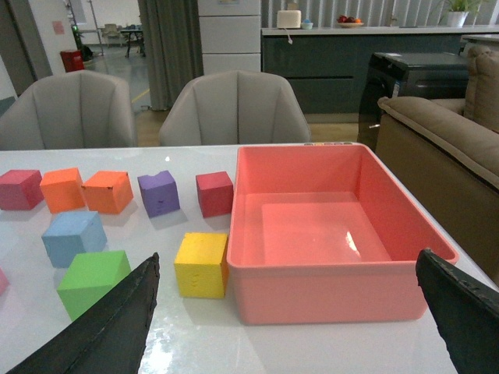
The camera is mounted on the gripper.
Operator: What lateral correction lines the TCP up with the pink bin seen at 336,295? Roughly is fine.
Robot: right by 88mm
Operator: Estimate the vertical offset, in the tool frame, from the end-effector axis to the pink bin seen at 336,295. Roughly is fine.
Robot: down by 204mm
